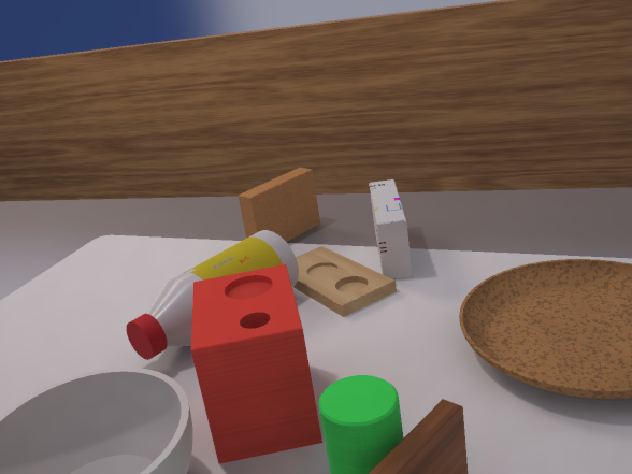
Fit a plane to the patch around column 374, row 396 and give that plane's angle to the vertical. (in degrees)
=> 90°
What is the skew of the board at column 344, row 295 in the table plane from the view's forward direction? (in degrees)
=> 31°
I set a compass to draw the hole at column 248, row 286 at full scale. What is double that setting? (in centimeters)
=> 3 cm
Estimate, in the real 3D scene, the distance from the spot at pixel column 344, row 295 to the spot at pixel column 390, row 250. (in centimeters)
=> 6 cm
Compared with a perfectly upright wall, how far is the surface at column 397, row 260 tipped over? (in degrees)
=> 0°
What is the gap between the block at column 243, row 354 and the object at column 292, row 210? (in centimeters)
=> 19 cm
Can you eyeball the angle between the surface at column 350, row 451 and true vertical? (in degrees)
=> 0°
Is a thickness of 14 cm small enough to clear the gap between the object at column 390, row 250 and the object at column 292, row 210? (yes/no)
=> No
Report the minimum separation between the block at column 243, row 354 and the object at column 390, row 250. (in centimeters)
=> 12 cm
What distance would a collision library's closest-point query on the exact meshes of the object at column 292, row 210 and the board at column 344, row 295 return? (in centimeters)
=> 5 cm
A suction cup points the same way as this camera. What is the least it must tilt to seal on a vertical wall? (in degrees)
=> 24°
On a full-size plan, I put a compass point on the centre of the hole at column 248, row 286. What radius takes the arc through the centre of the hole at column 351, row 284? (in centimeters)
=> 13 cm
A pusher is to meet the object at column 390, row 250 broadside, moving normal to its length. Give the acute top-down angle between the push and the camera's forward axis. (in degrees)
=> 89°
